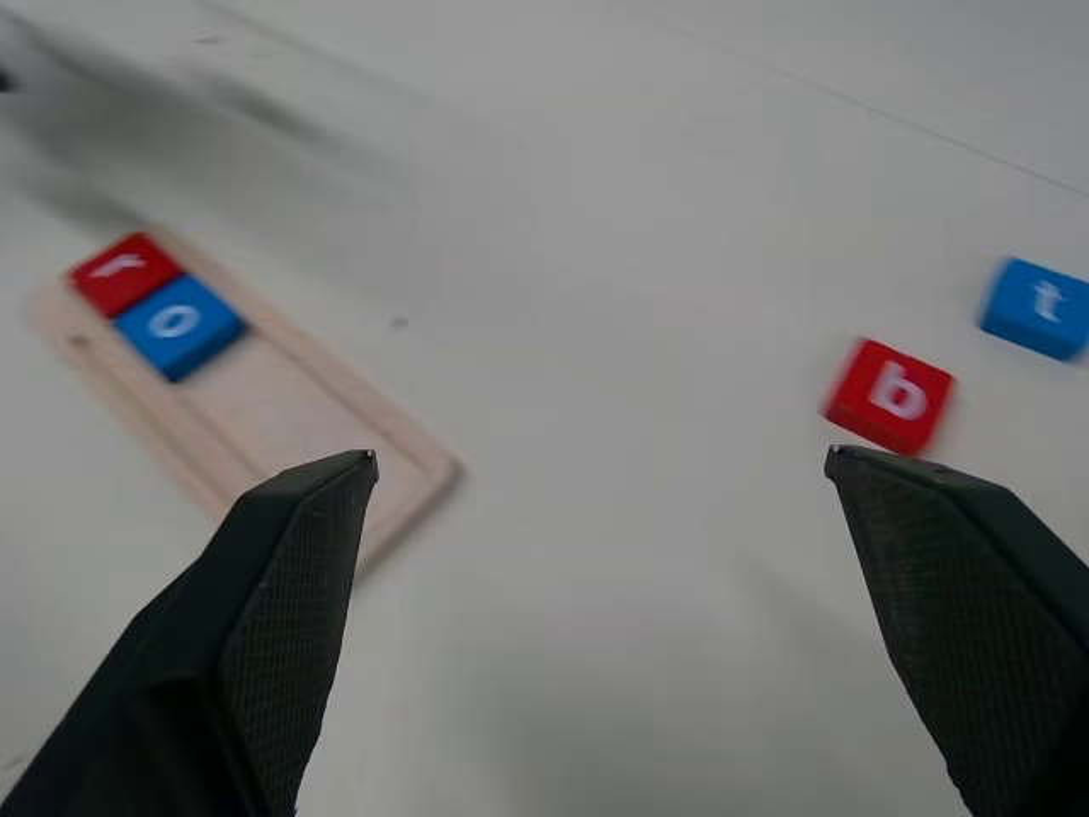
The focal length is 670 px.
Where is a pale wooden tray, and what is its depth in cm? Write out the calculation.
Pixel: (274, 404)
Edges: (172, 474), (294, 327)
Span in pixels = sqrt((294 - 172)^2 + (474 - 327)^2) = 191 px
Real span ≈ 5.8 cm
Distance from the camera = focal length * real span / span in pixels = 670 * 5.8 / 191 = 20.3 cm
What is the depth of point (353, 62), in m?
0.31
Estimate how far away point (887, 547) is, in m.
0.09
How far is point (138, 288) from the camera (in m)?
0.22
